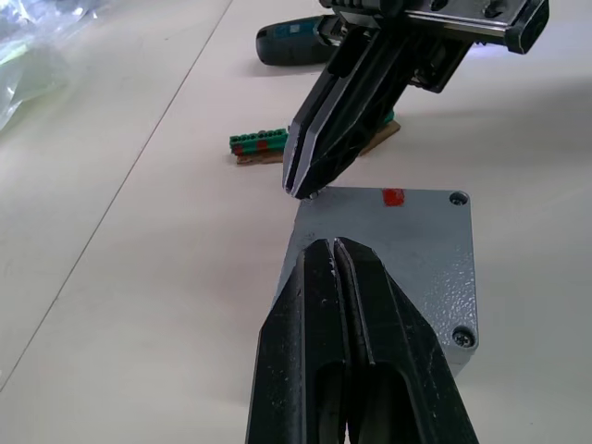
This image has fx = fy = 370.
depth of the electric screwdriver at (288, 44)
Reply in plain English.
Somewhere near 12.5 inches.

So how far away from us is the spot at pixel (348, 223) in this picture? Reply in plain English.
Roughly 6.2 inches from the viewpoint.

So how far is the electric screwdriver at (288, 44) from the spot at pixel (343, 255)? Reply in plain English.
My estimate is 11.4 inches.

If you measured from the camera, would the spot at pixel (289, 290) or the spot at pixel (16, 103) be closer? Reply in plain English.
The spot at pixel (289, 290) is nearer the lens.

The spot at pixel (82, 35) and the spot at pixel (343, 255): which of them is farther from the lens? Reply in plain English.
The spot at pixel (82, 35) is further.

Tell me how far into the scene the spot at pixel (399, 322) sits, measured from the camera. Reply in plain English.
About 2.5 inches from the camera.

